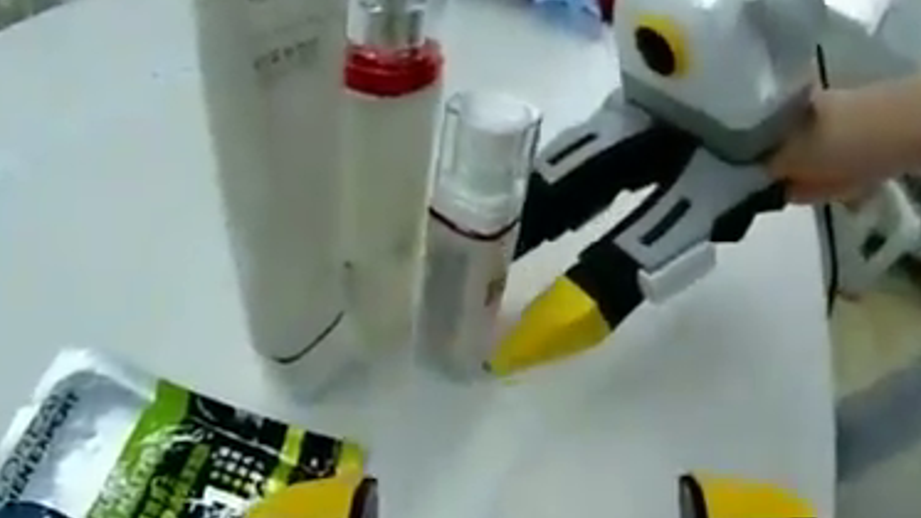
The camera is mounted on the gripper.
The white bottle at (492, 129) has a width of 31 mm.
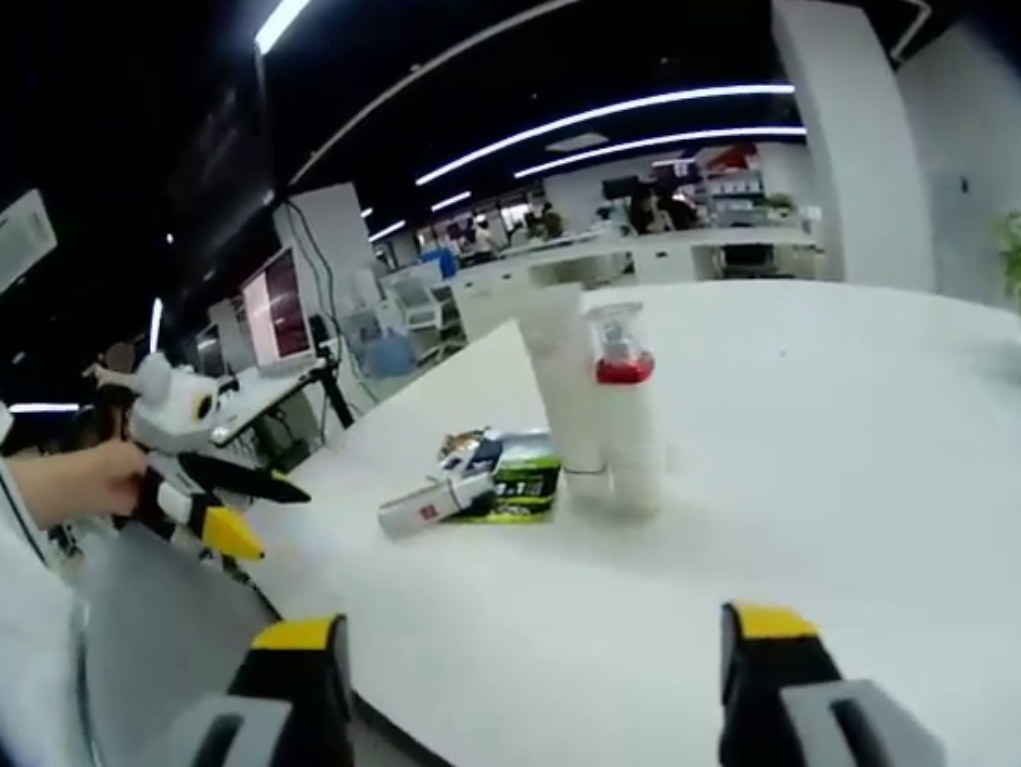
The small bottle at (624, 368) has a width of 38 mm.
